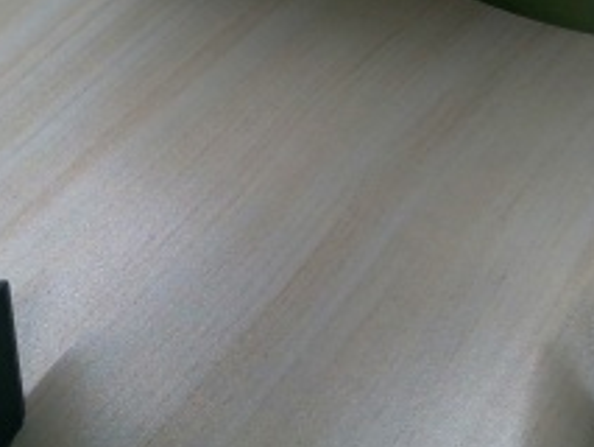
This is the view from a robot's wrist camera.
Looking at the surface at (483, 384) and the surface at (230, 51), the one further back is the surface at (230, 51).
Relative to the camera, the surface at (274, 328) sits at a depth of 103 millimeters.
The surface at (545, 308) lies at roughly 107 millimeters from the camera.
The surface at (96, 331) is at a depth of 100 millimeters.
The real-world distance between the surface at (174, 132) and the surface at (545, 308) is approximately 77 millimeters.
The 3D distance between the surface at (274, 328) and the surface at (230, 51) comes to 64 millimeters.
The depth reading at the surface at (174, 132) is 122 millimeters.
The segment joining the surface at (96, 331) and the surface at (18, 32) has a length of 75 millimeters.
